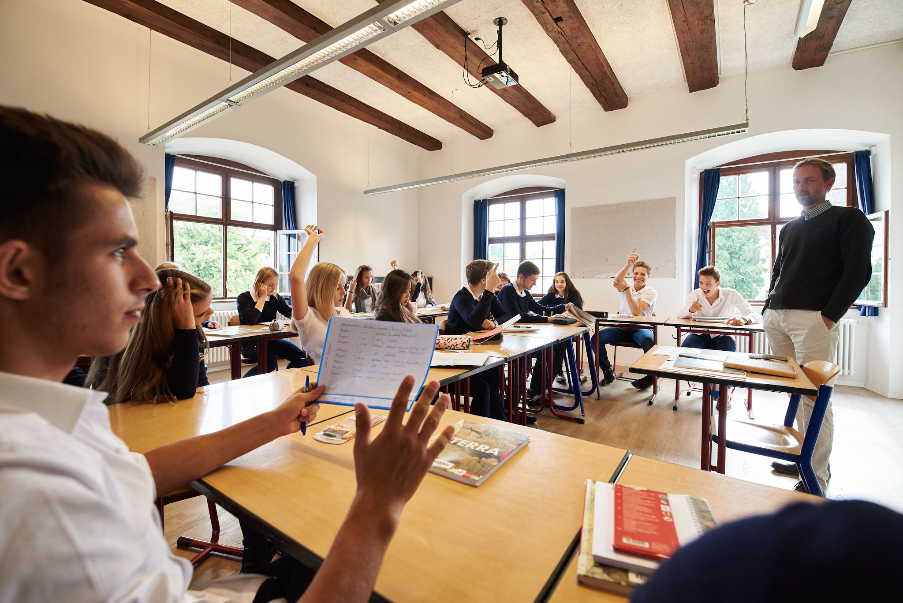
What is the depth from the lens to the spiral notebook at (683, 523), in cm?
71.5
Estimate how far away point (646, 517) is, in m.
0.715
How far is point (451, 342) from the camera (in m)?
2.674
